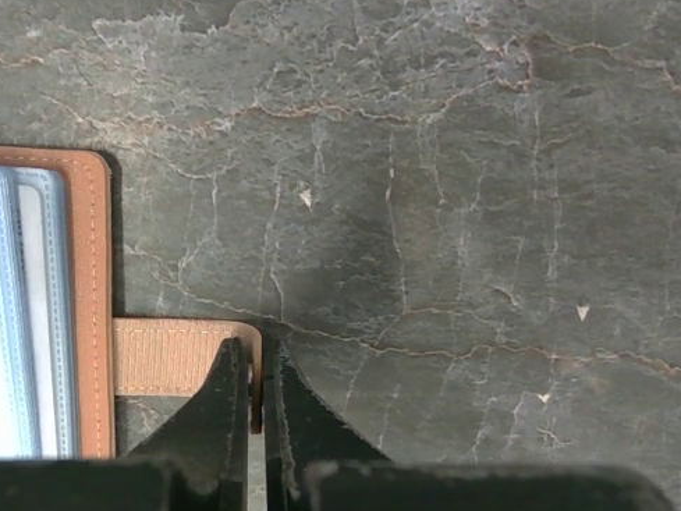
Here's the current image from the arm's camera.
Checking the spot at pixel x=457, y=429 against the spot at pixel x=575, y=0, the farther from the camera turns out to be the spot at pixel x=457, y=429.
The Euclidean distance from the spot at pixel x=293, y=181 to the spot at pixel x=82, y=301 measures 60 mm.
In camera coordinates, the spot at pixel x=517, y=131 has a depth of 142 mm.
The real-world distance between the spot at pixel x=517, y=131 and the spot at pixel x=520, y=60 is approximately 15 mm.
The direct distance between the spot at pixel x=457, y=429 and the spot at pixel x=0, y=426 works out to 119 mm.
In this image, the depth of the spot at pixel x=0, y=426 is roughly 144 mm.
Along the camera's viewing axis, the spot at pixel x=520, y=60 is 138 mm out.
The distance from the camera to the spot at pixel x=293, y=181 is 142 mm.
